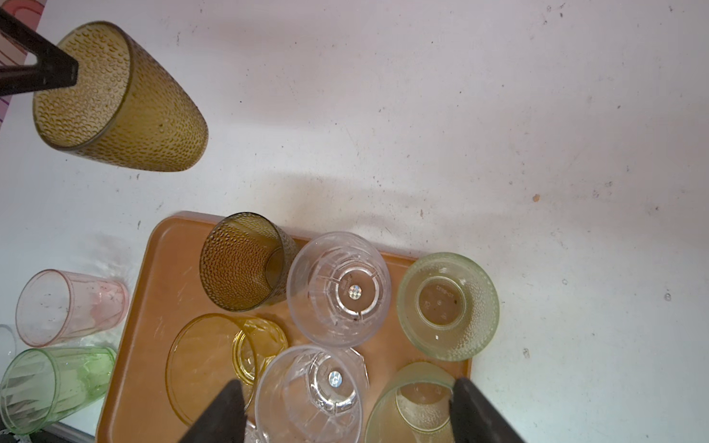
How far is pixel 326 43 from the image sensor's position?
403 millimetres

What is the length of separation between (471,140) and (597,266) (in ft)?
0.52

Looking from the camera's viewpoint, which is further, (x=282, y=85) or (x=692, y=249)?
(x=282, y=85)

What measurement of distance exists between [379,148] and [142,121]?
0.24 meters

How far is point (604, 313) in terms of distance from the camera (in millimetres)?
293

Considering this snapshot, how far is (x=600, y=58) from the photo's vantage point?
0.33 m

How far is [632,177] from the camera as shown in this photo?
308 mm

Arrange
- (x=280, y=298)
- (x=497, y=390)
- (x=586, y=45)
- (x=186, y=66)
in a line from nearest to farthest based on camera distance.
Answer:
(x=280, y=298), (x=497, y=390), (x=586, y=45), (x=186, y=66)

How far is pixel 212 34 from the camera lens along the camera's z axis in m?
0.44

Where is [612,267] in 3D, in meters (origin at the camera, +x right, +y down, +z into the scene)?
(0.230, 0.038, 0.298)

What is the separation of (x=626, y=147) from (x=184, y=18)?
573mm

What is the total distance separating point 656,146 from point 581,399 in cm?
22.6

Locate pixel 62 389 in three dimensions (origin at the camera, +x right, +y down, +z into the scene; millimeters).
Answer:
(-292, 156, 312)

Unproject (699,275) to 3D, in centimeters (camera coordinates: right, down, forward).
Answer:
(29.0, 4.2, 28.5)

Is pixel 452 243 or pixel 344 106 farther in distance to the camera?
pixel 344 106

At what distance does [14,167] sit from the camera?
47.7cm

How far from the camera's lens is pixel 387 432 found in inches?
9.14

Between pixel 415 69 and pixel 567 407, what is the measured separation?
1.130 ft

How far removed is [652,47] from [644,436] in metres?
0.33

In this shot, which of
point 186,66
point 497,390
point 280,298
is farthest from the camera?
point 186,66

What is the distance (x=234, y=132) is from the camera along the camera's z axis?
1.330 feet

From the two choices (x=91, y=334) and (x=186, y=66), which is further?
(x=186, y=66)

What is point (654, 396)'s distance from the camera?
27.6 cm
